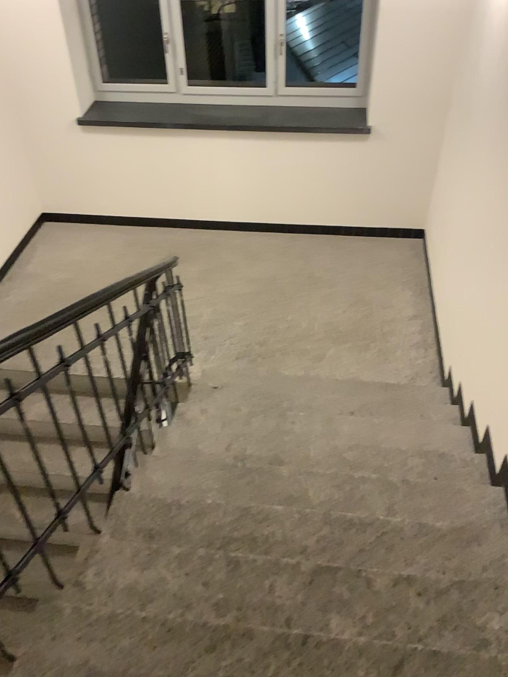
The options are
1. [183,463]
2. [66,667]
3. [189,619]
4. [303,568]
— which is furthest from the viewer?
[183,463]

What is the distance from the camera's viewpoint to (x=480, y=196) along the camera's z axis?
11.2ft

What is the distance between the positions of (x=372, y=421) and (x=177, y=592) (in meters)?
1.72

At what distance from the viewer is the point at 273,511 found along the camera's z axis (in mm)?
2506

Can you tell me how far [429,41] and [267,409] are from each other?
2.90 meters

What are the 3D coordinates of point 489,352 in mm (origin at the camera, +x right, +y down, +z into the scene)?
(1160, 70, 3146)

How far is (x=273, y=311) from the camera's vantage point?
4843mm

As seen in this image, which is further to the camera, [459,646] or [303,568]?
[303,568]

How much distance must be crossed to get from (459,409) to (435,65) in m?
2.66

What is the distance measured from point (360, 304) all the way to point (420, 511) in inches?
100

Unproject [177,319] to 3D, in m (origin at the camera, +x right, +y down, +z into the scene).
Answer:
(-0.44, -0.11, 3.64)

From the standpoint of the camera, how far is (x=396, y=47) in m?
4.50

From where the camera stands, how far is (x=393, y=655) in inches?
69.6

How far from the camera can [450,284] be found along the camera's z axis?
12.1 feet

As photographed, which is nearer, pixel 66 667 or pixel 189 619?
pixel 66 667

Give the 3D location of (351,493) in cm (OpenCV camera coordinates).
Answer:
(40, 64, 265)

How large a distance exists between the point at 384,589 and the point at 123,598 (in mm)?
824

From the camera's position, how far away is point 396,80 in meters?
4.68

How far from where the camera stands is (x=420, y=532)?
2374mm

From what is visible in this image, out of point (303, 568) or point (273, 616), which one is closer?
point (273, 616)

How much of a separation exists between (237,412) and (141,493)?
1.05m

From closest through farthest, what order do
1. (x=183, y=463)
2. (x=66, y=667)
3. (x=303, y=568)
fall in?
(x=66, y=667)
(x=303, y=568)
(x=183, y=463)

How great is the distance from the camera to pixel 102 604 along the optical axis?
1.92 m
